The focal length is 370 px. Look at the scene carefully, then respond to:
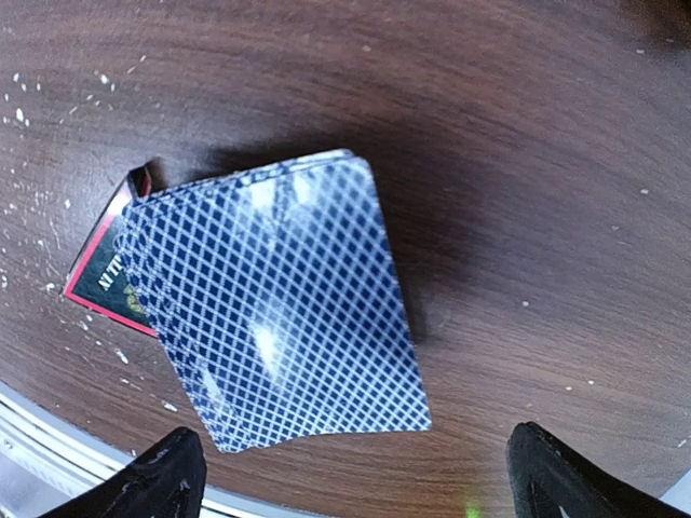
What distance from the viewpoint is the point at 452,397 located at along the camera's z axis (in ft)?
0.446

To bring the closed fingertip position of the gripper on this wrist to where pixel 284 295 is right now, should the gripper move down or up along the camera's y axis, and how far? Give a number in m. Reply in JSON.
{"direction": "up", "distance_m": 0.045}

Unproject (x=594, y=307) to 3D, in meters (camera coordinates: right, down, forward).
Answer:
(0.092, 0.019, 0.117)

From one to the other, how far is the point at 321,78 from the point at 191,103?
0.130 feet

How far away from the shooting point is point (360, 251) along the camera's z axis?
8.4 cm

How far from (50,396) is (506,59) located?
278 millimetres

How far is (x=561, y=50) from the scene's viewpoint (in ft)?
0.274

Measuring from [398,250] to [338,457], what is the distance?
4.22 inches

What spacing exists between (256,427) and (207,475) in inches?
4.13

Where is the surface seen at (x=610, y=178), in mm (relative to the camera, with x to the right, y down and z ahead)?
(85, -25, 98)

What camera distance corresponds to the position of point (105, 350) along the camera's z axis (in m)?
0.137

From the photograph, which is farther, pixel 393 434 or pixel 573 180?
pixel 393 434

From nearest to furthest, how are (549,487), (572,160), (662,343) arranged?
1. (549,487)
2. (572,160)
3. (662,343)

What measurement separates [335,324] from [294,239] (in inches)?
0.96

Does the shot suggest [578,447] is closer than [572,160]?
No

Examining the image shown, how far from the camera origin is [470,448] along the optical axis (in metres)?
0.150

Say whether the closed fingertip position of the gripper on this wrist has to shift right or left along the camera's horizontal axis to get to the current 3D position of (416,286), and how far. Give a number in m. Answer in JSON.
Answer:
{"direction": "right", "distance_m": 0.019}

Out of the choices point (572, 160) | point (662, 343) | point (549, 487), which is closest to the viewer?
point (549, 487)

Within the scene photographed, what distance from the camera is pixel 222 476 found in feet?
0.558

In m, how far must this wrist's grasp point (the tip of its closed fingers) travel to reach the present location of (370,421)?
0.015

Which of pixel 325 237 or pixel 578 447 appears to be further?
pixel 578 447

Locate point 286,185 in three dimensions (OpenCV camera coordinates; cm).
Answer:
(-1.5, -1.6, 8.2)

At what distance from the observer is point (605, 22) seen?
0.255 feet

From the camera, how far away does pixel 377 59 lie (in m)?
0.090

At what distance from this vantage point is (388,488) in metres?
0.165

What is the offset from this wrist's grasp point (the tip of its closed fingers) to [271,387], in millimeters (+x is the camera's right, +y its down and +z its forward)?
(-25, -15, 11)
